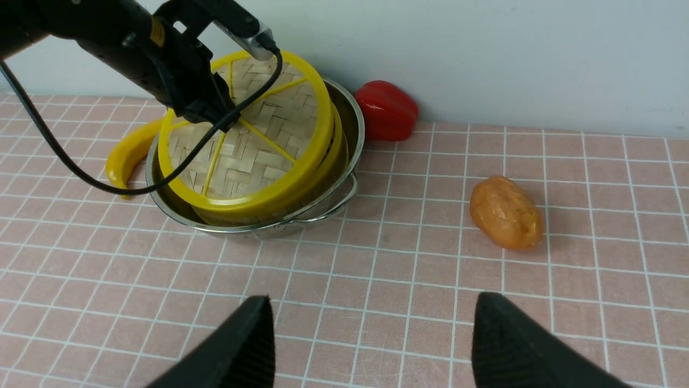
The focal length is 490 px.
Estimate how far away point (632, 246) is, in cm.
53.6
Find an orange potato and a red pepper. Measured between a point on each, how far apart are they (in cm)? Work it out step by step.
Orange potato: pixel (506, 213), depth: about 52.0 cm
Red pepper: pixel (388, 110), depth: about 64.3 cm
Offset in the image plane: about 17.7 cm
Depth offset = 64.3 - 52.0 = 12.3 cm
Total distance = sqrt(offset in the image plane^2 + depth offset^2) = sqrt(17.7^2 + 12.3^2) = 21.6 cm
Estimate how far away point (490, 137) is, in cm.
66.4
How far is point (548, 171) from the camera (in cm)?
61.5
